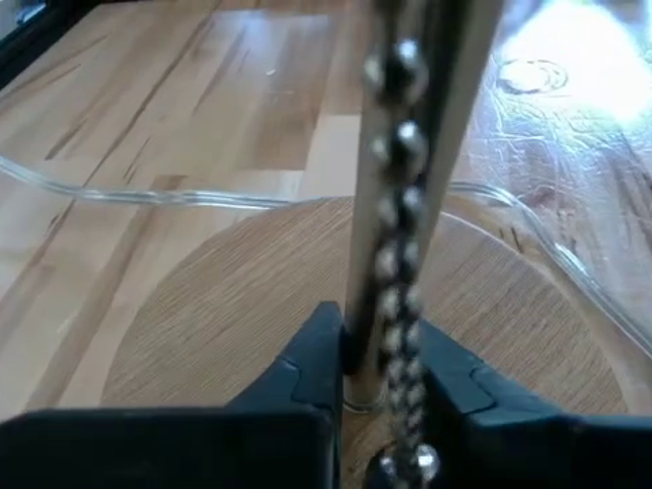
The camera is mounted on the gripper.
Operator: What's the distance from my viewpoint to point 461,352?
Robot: about 77 millimeters
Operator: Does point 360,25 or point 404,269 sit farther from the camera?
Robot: point 360,25
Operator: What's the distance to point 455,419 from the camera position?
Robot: about 60 millimeters
